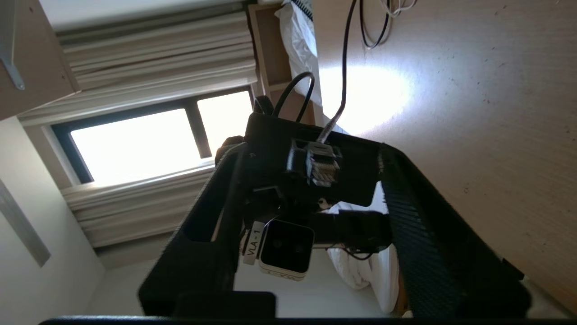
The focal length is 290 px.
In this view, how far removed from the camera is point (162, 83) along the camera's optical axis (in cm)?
248.0

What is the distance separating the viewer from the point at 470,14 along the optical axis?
1.172 feet

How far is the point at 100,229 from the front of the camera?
9.052 feet

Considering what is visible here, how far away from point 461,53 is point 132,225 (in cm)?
310.7

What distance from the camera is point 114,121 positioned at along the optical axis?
8.745 ft

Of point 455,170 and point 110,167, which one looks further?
point 110,167

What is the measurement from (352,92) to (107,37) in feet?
7.740

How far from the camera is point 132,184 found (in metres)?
2.732

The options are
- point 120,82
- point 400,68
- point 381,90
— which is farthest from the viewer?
point 120,82

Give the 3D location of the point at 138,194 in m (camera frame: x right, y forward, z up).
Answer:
(-1.448, 2.758, -0.297)

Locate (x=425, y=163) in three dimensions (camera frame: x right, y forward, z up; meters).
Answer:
(0.247, 0.527, 0.001)

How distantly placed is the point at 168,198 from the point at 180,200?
0.391 feet

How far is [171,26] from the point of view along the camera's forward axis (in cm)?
237.9

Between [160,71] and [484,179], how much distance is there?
257.9cm

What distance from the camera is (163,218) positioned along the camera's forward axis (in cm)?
288.4

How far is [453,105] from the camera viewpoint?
42.4 cm

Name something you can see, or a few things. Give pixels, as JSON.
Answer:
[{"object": "plug", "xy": [322, 168]}]

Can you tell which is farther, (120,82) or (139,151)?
(139,151)
